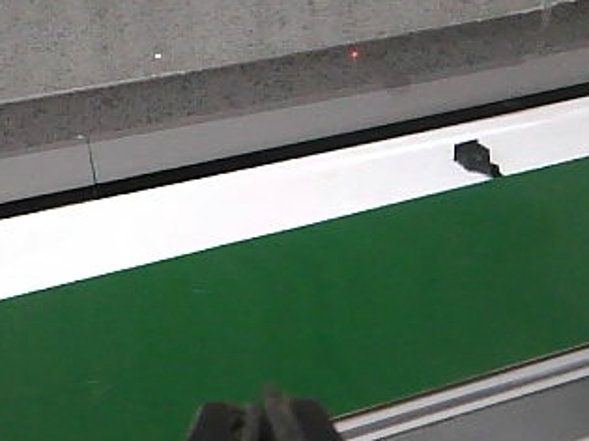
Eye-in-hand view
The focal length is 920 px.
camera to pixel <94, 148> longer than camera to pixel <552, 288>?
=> Yes
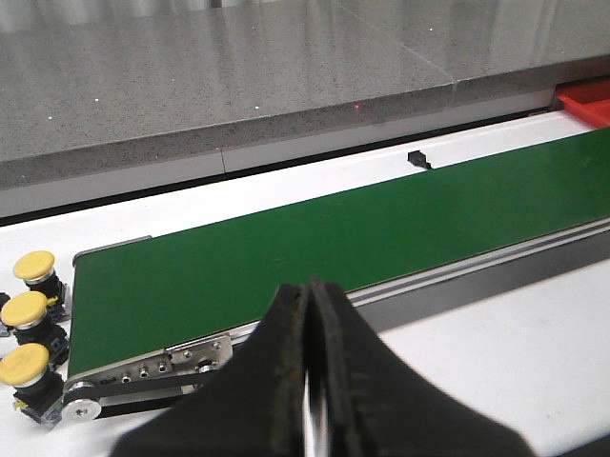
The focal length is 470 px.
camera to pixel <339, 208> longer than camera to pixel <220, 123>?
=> No
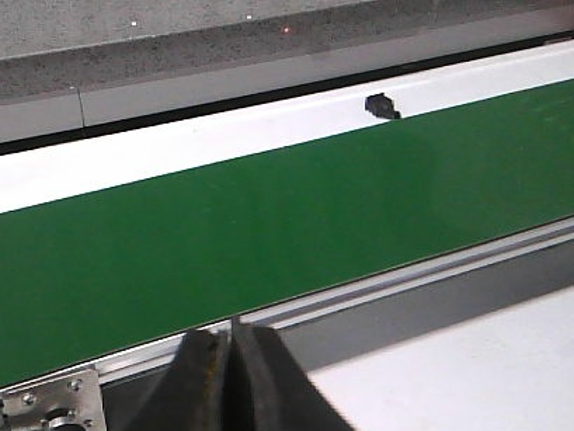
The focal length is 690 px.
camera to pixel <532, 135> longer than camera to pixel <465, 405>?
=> Yes
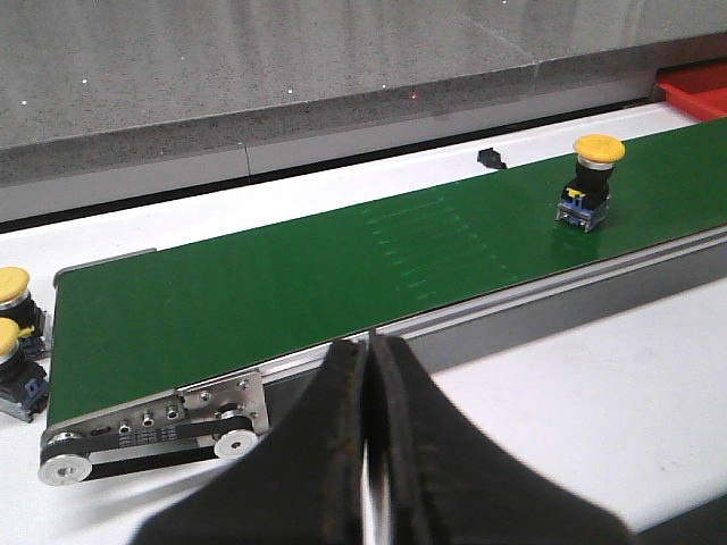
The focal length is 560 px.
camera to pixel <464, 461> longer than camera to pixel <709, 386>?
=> No
